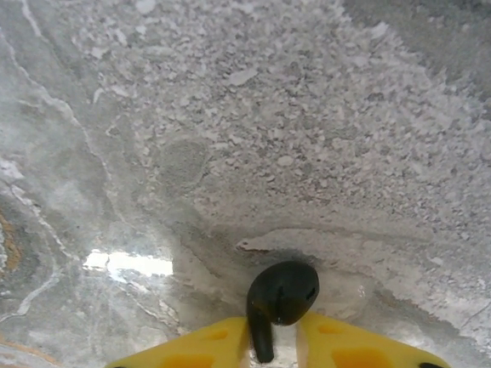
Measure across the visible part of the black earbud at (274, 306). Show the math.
True size ≈ 1.4 cm
Opposite edges: (249, 287), (296, 322)
Size in the image = sqrt((296 - 249)^2 + (322 - 287)^2) = 59 px
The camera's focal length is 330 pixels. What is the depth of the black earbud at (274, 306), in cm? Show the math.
Distance from the camera = focal length * true size / size in the image = 330 * 1.4 / 59 = 7.8 cm
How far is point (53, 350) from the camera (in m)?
0.09
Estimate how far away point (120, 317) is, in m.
0.09
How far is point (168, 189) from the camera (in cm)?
7.8
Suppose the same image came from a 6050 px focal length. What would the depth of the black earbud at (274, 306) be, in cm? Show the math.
Distance from the camera = focal length * true size / size in the image = 6050 * 1.4 / 59 = 143.6 cm
